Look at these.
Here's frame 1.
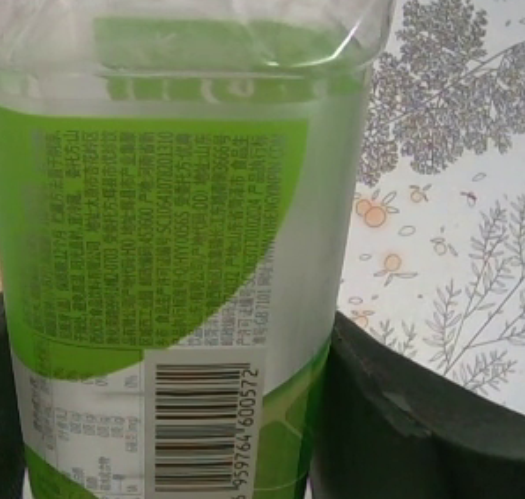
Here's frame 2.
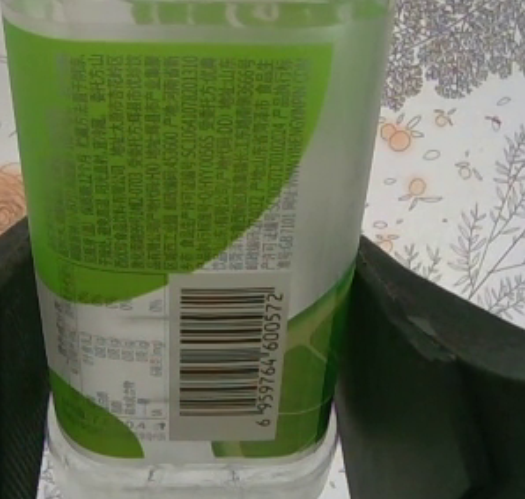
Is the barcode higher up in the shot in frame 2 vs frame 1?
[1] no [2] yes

2

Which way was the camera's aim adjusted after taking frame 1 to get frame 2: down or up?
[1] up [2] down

2

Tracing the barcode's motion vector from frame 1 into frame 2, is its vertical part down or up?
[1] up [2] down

1

